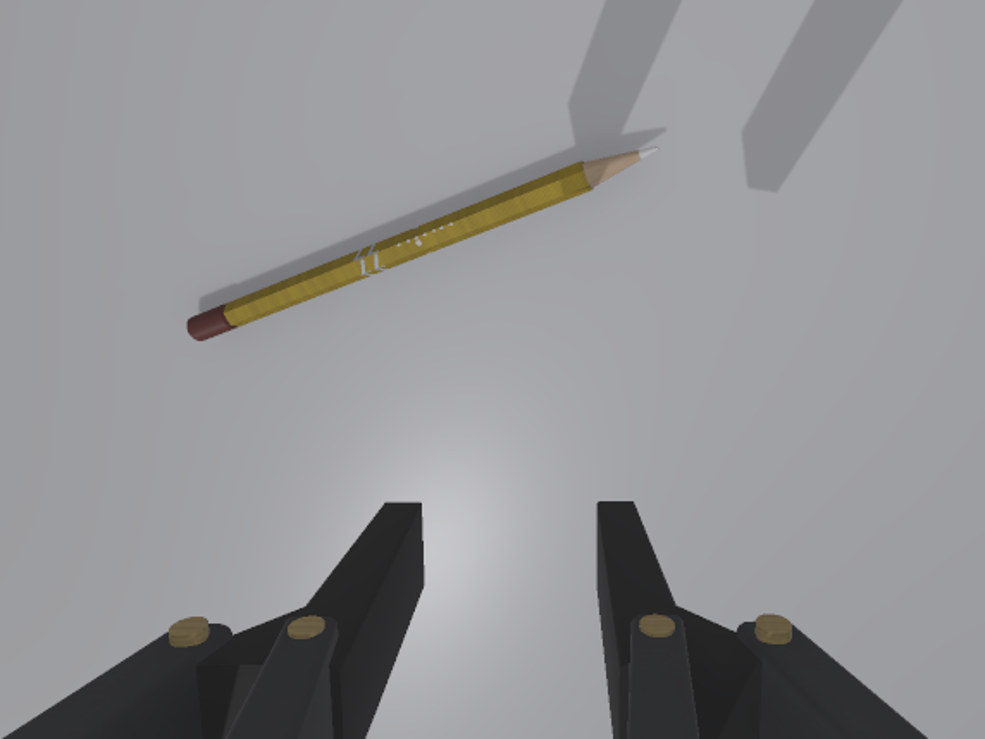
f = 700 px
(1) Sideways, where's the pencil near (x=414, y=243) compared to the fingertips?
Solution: left: 2.8 cm
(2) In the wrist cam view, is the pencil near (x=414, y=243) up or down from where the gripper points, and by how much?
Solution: up: 5.9 cm
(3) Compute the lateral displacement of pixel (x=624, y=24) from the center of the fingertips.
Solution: right: 2.5 cm
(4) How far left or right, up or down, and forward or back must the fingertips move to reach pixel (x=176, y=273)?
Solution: left: 10.2 cm, up: 5.0 cm and forward: 7.2 cm
